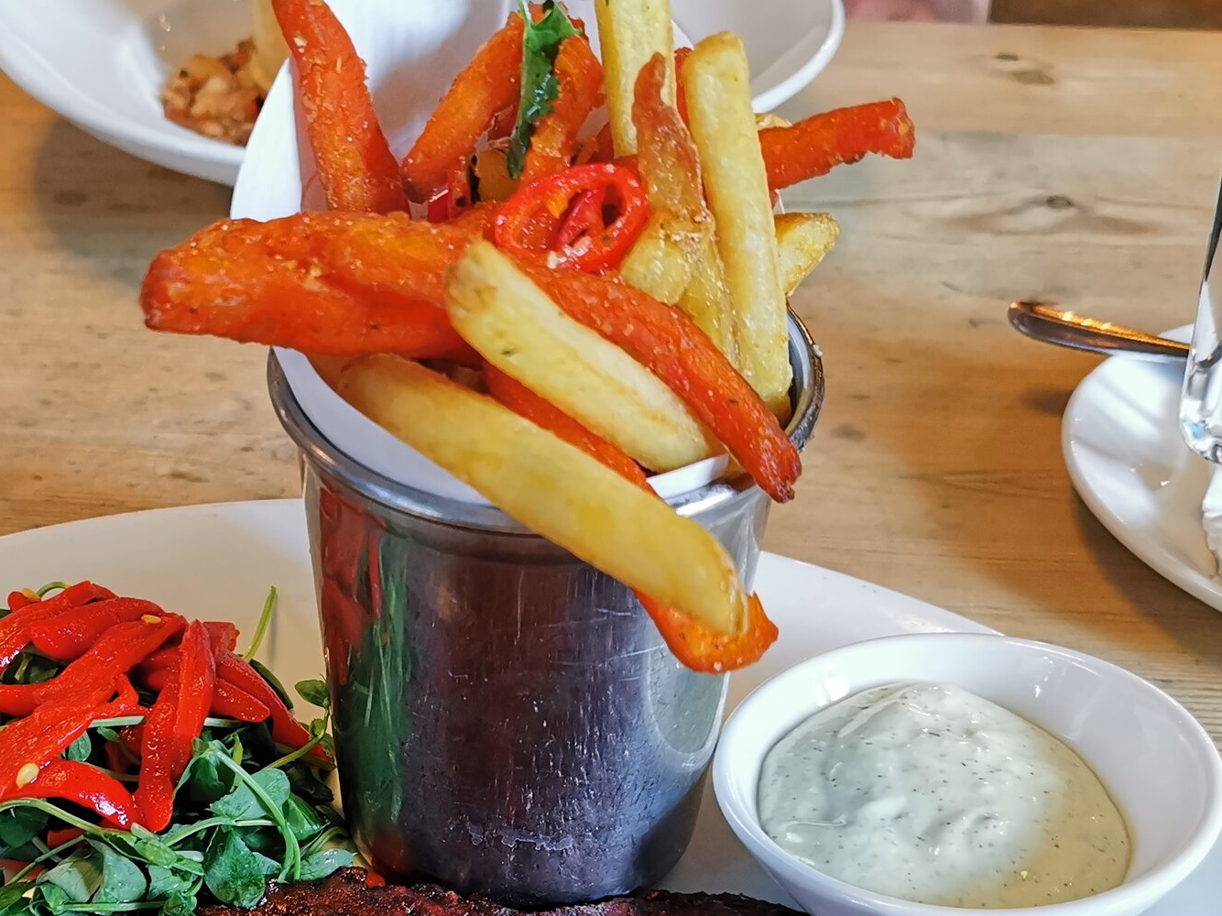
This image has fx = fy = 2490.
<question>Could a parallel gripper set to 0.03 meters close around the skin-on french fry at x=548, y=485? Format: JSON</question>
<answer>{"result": true}</answer>
